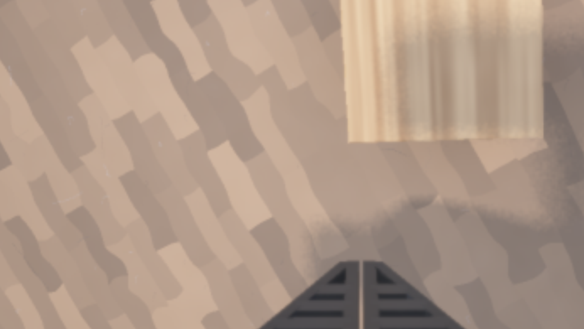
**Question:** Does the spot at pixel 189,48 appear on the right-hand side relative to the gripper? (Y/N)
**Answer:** N

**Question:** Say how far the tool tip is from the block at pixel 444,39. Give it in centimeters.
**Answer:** About 6.2 cm

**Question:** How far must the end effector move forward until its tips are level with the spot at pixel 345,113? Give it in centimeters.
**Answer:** About 8.1 cm

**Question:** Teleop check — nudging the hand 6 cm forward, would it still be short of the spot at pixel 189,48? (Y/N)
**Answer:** Y

